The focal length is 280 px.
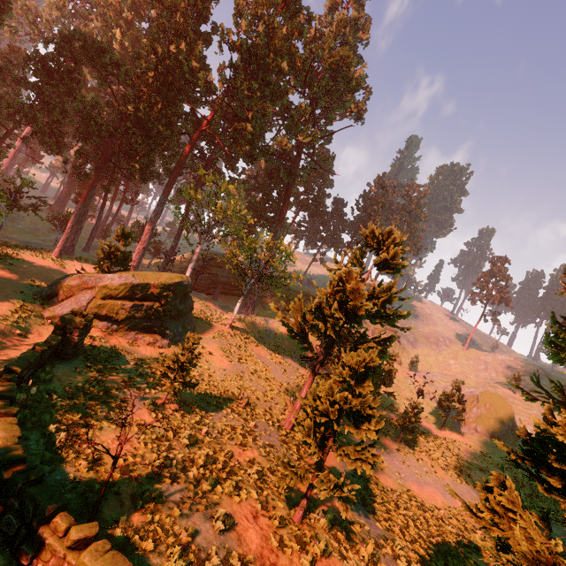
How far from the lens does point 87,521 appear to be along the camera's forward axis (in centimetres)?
650

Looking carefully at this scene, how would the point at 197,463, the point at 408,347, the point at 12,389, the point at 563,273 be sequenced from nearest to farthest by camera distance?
the point at 12,389
the point at 197,463
the point at 563,273
the point at 408,347

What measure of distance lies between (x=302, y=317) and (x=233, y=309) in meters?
32.3

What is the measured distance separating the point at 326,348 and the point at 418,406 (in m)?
12.1

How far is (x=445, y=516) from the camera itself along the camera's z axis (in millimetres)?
17250

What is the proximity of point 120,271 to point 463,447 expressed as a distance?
3650 centimetres

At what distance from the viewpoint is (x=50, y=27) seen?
48594 mm

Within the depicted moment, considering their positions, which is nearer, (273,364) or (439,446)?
(273,364)

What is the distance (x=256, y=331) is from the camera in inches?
1435

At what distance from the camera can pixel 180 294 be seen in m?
20.9

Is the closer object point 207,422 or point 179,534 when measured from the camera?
point 179,534

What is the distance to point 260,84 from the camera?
34.3 m

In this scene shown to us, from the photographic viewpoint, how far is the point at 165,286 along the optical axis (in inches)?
765

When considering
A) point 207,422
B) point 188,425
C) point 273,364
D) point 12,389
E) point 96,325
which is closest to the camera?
point 12,389

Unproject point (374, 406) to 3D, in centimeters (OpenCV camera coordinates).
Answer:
(311, 419, 960)

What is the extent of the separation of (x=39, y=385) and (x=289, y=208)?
45.7 m

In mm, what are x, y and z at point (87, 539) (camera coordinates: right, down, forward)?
(-3650, 4809, 5297)

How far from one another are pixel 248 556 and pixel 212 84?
42826mm

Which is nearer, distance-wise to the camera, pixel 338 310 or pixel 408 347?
pixel 338 310

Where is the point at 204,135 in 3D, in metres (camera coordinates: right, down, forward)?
(-10.90, -20.50, 39.41)

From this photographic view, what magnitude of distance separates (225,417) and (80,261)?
26.6 m

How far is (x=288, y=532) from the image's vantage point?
8906mm

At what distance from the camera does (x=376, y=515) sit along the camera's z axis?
12.9 meters
